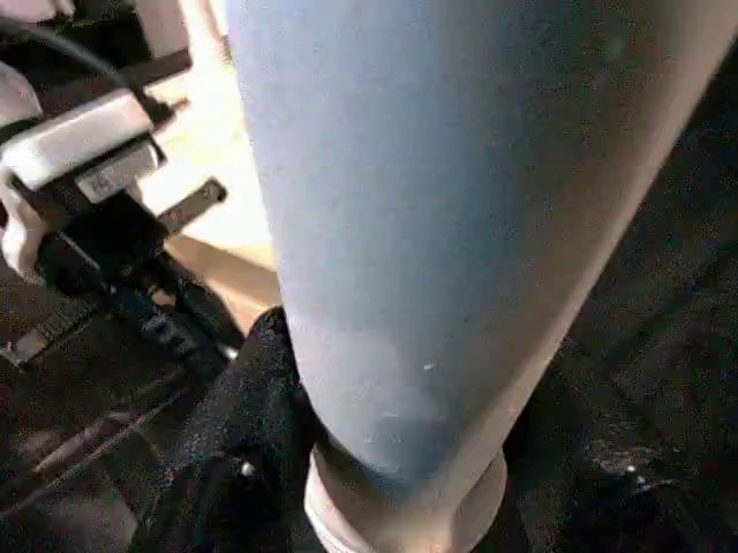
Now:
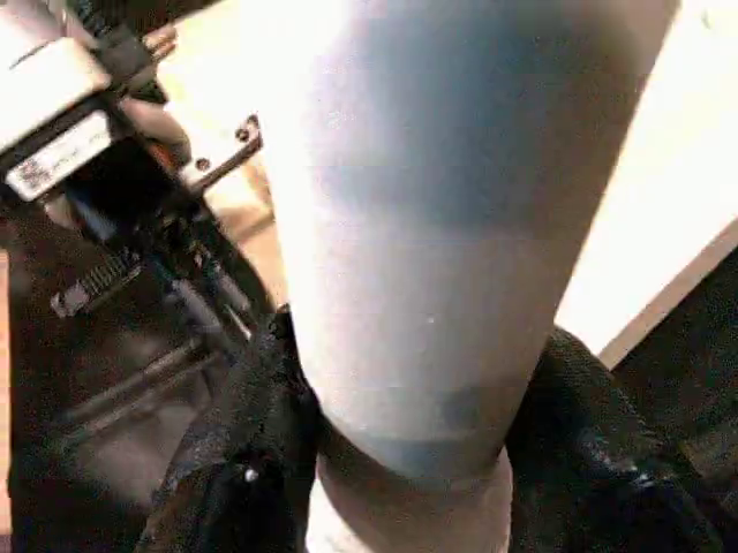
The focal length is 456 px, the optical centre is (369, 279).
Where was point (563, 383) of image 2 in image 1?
on the gripper
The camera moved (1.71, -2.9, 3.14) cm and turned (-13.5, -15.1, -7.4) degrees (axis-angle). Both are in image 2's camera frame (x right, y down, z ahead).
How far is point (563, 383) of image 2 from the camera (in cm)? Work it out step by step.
Match in image 1: it moves with the camera, so can't triangulate
Depth ≈ 7.6 cm
